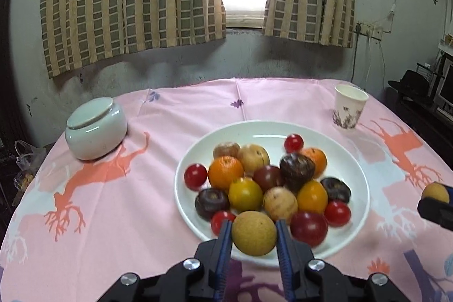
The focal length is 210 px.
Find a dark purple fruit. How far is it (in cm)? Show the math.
Position in the image: (210, 201)
Edge pixels: (196, 210), (226, 193)
Apparent size = √((226 − 196)² + (210 − 193)²) = 34 px
Actual size ≈ 3.9 cm
Distance = focal length × actual size ÷ apparent size = 210 × 3.9 ÷ 34 = 24.1 cm
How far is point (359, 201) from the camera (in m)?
0.242
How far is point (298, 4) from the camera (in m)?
0.661
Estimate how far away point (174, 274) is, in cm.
6.9
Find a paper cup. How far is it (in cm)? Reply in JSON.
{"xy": [350, 100], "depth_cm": 34.7}
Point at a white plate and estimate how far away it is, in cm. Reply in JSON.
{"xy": [267, 133], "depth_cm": 35.4}
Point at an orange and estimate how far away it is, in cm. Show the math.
Position in the image: (225, 169)
Edge pixels: (210, 184), (237, 160)
Apparent size = √((237 − 210)² + (184 − 160)²) = 36 px
Actual size ≈ 4.5 cm
Distance = focal length × actual size ÷ apparent size = 210 × 4.5 ÷ 36 = 26.2 cm
